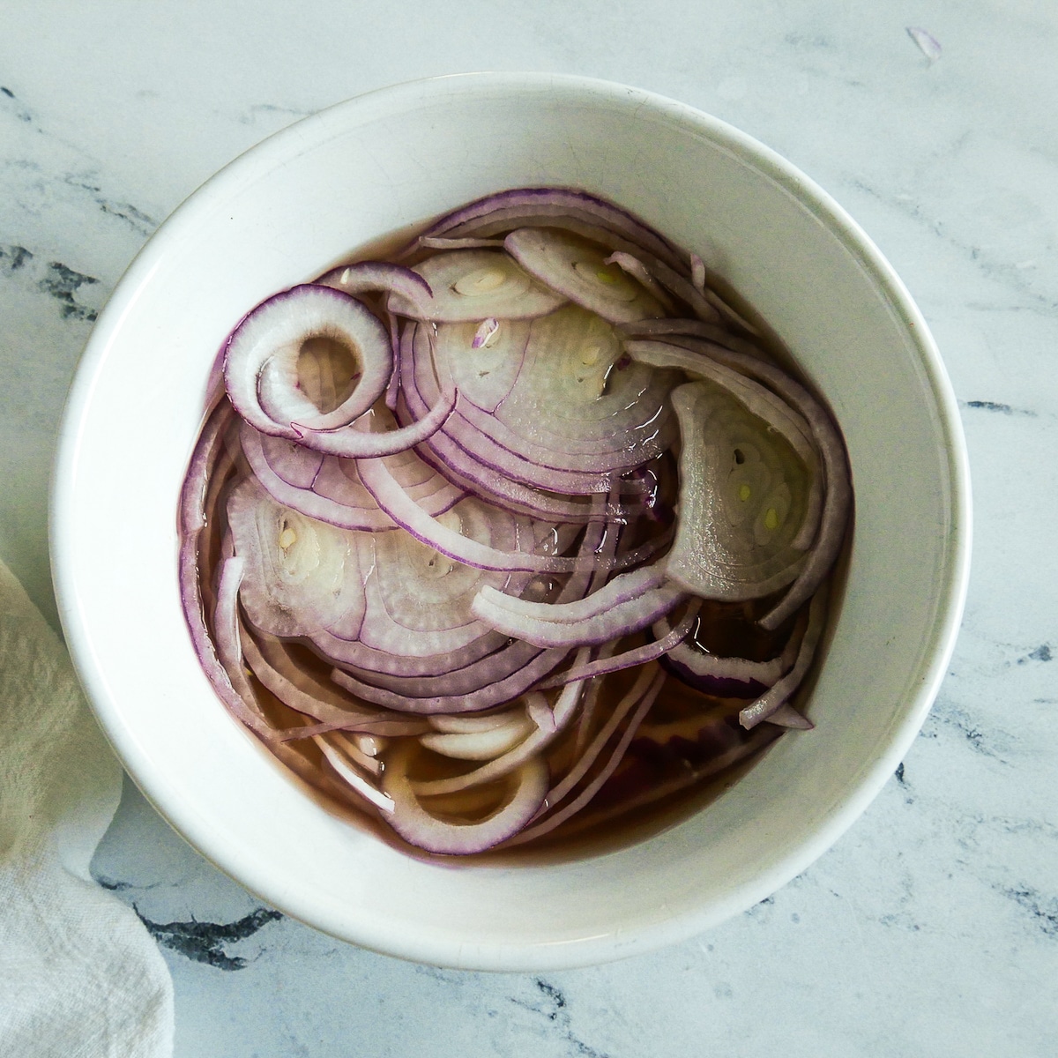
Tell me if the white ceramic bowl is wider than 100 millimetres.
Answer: Yes.
